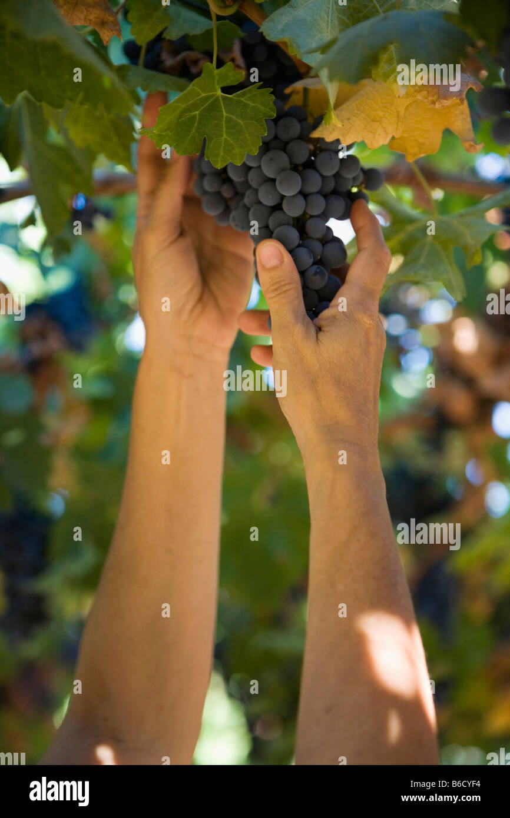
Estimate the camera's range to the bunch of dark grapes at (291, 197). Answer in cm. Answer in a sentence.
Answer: Looking through the camera, the bunch of dark grapes at (291, 197) is about 69.8 centimeters away.
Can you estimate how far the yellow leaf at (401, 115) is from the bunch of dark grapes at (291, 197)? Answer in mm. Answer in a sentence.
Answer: A string stretched from the bunch of dark grapes at (291, 197) to the yellow leaf at (401, 115) would measure 85 millimeters.
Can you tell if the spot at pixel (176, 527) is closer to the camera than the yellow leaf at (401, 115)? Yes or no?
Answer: No.
